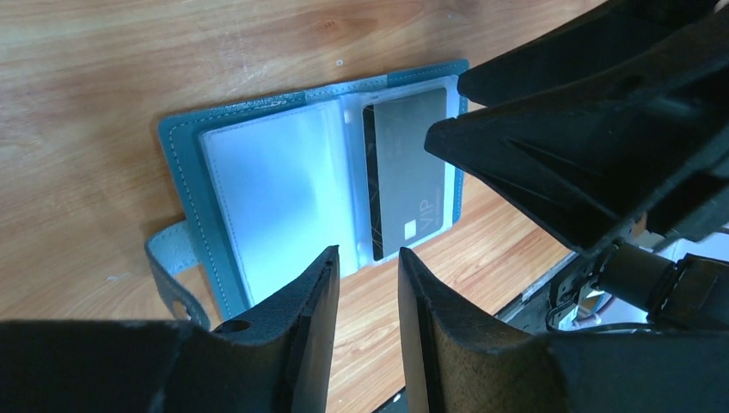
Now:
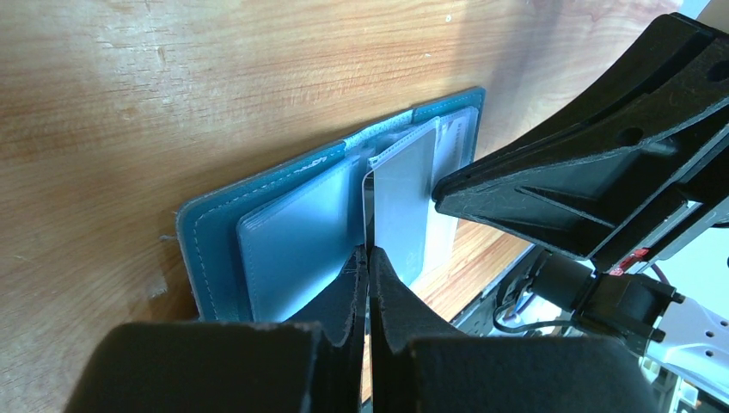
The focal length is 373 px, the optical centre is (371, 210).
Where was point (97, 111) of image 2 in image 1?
[32, 208]
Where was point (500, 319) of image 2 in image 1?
[565, 321]
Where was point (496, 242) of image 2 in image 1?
[522, 241]
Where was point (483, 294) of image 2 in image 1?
[524, 296]
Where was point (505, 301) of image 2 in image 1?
[561, 302]
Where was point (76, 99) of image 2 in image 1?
[15, 204]
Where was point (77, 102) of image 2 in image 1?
[17, 206]
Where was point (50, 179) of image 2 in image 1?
[13, 253]
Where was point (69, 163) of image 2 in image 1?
[23, 241]
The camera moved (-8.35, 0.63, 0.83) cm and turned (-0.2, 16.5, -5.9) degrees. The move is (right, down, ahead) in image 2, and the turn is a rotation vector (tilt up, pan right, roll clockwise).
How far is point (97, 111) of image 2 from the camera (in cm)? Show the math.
Match in image 1: (32, 208)
Lens distortion: small
Corrected for the turn = (32, 208) rotated by (0.2, -16.5, 5.9) degrees = (-241, 149)
Shift in x = -241 − 97 = -338 px
Pixels from centre = -241 − 371 = -612 px
Depth = (focal length × move right − pixels from centre × move ahead) / shift = (373 × (-8.35) − (-612) × 0.83) / (-338) = (-3114.55 − (-507.96)) / (-338) = -2606.59 / (-338) = 7.7 cm
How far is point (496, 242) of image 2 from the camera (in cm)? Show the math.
Match in image 1: (522, 241)
Lens distortion: small
Corrected for the turn = (522, 241) rotated by (0.2, -16.5, 5.9) degrees = (404, 247)
Shift in x = 404 − 496 = -92 px
Pixels from centre = 404 − 371 = 33 px
Depth = (focal length × move right − pixels from centre × move ahead) / shift = (373 × (-8.35) − 33 × 0.83) / (-92) = (-3114.55 − 27.39) / (-92) = -3141.94 / (-92) = 34.2 cm
